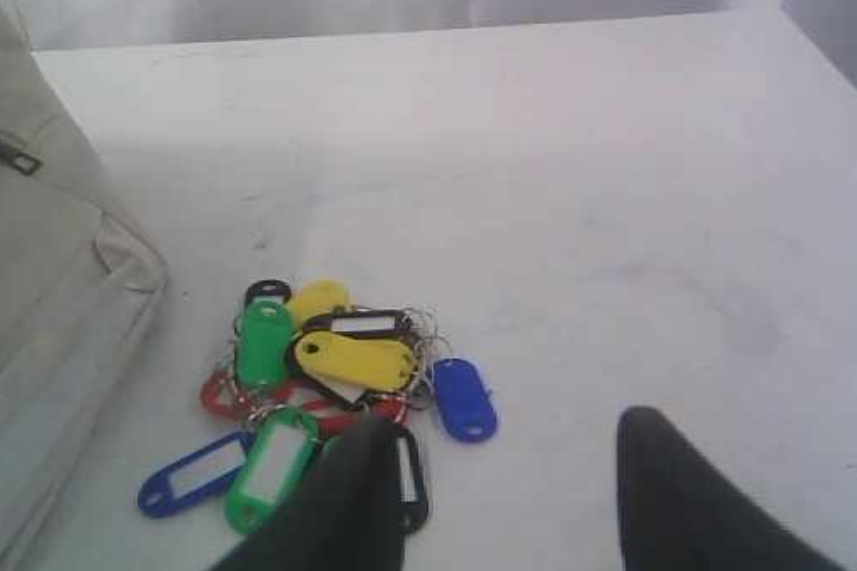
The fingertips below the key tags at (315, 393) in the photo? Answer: yes
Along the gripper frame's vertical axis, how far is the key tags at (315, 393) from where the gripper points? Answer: down by 100 mm
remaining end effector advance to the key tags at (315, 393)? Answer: 203 mm
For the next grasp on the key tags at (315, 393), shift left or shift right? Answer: left
